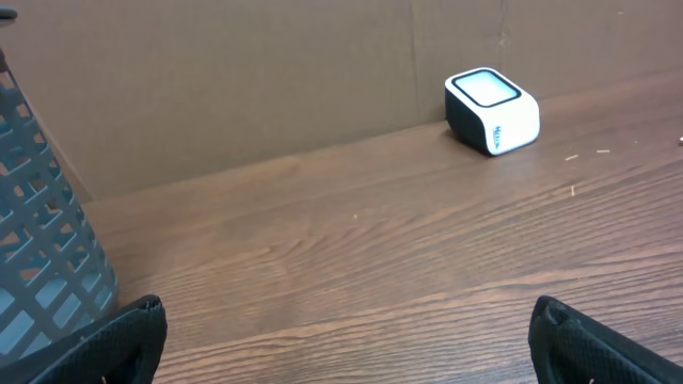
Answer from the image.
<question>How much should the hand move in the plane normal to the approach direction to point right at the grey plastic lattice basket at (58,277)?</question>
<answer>Left 22.4 centimeters / down 10.7 centimeters</answer>
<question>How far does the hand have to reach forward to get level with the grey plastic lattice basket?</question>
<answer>14.2 centimeters</answer>
